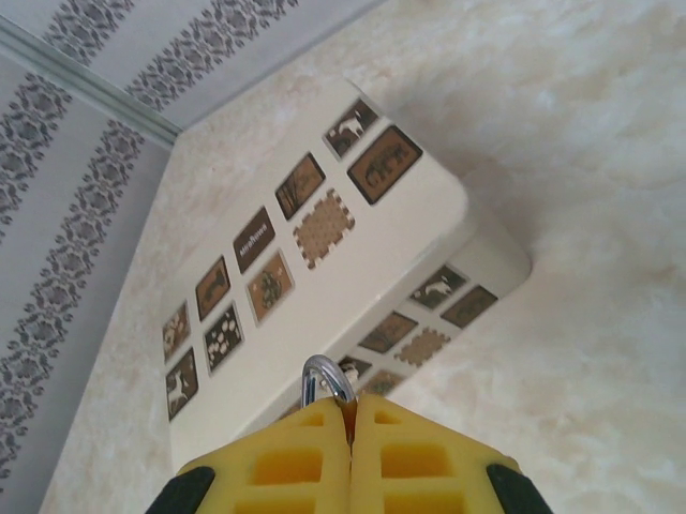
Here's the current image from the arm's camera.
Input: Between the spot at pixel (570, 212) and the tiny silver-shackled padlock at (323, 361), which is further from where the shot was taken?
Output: the spot at pixel (570, 212)
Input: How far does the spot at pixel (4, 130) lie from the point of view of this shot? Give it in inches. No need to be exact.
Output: 26 inches
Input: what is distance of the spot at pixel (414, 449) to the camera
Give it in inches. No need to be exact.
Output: 3 inches
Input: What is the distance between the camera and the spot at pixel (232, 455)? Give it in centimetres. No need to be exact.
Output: 7 centimetres
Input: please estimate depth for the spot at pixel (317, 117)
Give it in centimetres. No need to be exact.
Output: 30 centimetres
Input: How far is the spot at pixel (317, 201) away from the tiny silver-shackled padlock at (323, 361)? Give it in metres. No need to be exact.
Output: 0.18 metres
